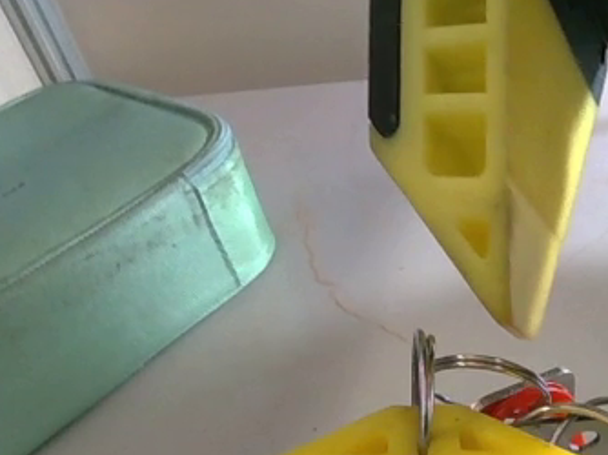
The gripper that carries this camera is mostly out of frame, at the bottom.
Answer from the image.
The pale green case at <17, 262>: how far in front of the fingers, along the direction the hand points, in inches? 8.6 in.
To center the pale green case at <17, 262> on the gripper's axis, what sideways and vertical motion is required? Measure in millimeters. Left 192 mm, down 111 mm.
